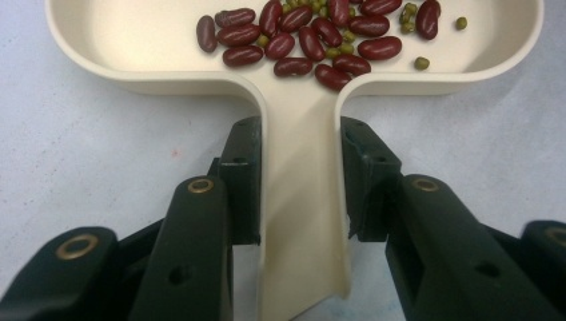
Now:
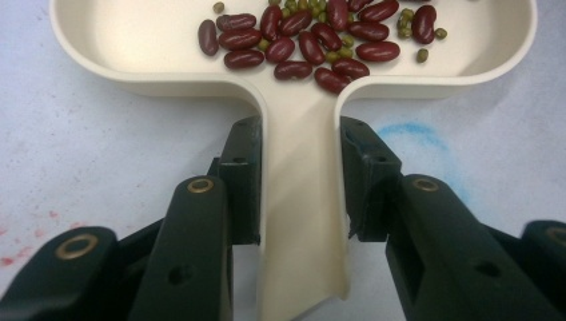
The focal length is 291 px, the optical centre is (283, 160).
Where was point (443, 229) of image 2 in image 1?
on the gripper
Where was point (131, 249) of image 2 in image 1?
on the gripper
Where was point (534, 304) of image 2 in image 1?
on the gripper
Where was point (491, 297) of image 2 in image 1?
on the gripper
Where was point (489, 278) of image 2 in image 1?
on the gripper
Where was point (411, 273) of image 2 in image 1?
on the gripper
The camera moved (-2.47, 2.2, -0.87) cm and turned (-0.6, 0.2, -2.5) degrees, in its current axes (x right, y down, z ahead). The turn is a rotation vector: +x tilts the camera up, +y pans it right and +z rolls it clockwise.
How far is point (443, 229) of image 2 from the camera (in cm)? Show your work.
Same point in image 1: it moves with the camera, so can't triangulate
Estimated depth ≈ 5.2 cm
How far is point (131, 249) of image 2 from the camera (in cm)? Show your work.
Same point in image 1: it moves with the camera, so can't triangulate
Estimated depth ≈ 5.7 cm
